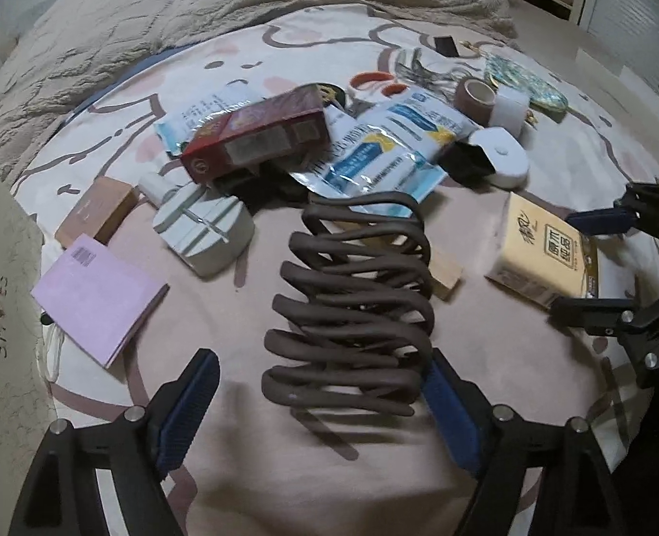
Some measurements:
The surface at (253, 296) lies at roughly 6.1 in from the camera.
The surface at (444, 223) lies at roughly 6.7 in from the camera.
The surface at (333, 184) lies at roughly 6.3 in from the camera.
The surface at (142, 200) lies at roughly 7.9 in from the camera.
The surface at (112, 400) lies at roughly 4.9 in from the camera.
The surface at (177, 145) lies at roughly 8.5 in from the camera.
